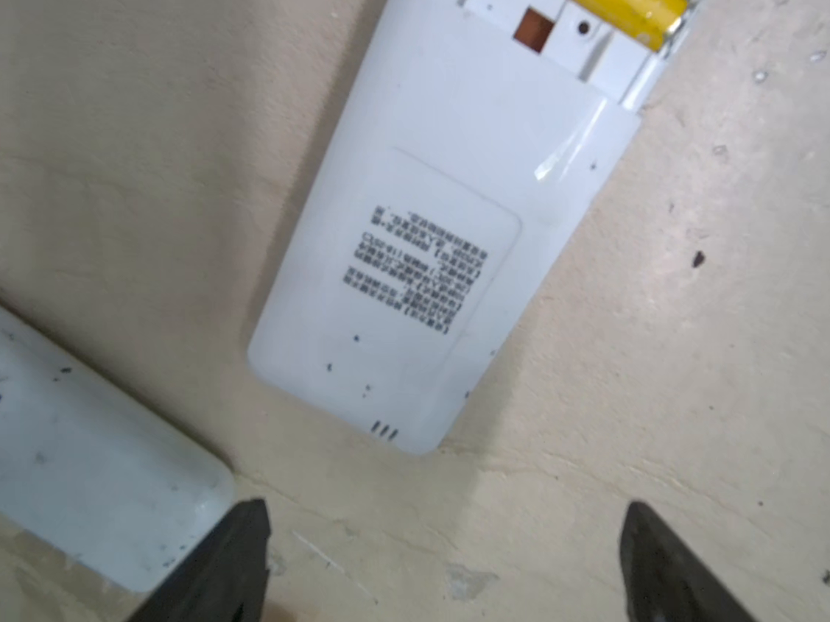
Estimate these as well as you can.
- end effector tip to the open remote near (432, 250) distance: 5cm.
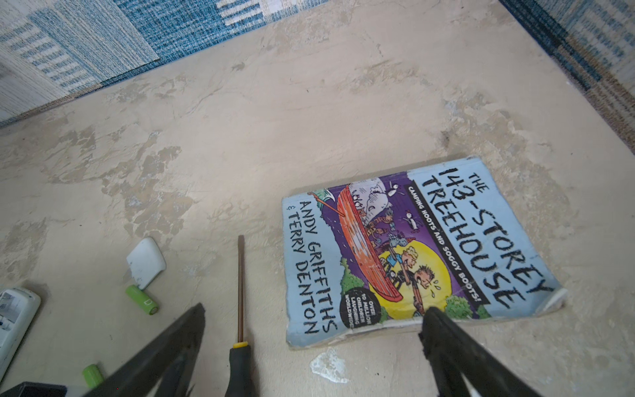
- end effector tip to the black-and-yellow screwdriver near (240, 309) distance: 16cm.
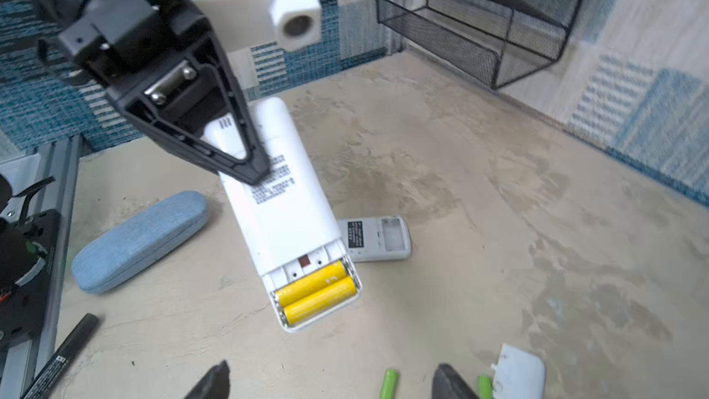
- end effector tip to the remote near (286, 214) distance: 10cm.
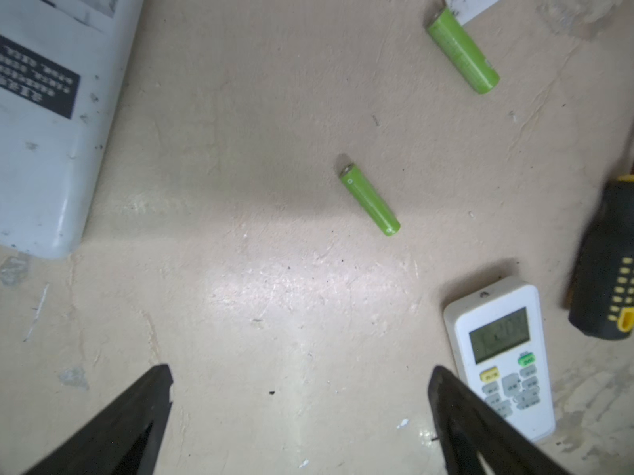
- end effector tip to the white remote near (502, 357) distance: 16cm.
